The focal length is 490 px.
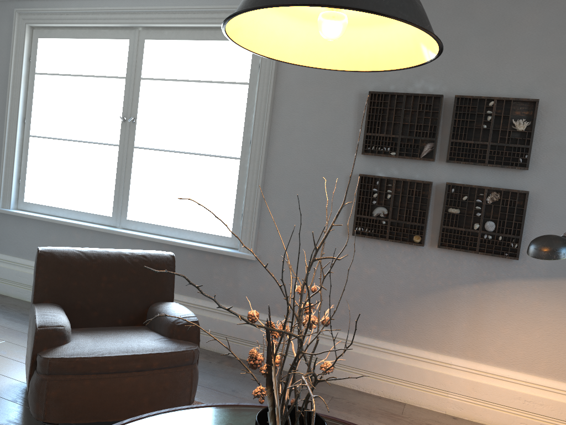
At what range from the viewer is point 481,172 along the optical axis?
3.04 meters

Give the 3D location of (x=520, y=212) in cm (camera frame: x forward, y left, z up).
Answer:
(295, -143, -2)

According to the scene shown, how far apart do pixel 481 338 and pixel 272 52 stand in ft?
8.10

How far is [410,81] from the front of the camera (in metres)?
3.19

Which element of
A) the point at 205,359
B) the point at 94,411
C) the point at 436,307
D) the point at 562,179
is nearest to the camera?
the point at 94,411

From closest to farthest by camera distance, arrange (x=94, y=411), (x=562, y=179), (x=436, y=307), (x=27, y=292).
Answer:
(x=94, y=411)
(x=562, y=179)
(x=436, y=307)
(x=27, y=292)

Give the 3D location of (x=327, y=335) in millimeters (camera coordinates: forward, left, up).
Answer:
(3379, -307, -866)

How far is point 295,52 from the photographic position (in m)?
1.35

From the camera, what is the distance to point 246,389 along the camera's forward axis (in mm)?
3101

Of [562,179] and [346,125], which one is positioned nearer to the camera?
[562,179]

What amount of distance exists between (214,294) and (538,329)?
86.5 inches

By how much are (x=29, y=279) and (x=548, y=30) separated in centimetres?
441

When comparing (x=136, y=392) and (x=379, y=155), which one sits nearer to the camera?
(x=136, y=392)

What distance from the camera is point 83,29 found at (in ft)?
13.8

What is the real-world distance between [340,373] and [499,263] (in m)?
1.27

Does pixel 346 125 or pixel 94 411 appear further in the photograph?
pixel 346 125

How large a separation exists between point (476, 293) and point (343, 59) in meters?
2.20

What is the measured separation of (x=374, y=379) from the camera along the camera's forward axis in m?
3.25

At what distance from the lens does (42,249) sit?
2766mm

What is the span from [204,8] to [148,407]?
9.17 feet

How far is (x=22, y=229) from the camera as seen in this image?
174 inches

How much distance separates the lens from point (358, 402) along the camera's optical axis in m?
3.11

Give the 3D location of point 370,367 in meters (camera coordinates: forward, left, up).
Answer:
(3.26, -0.58, -1.05)
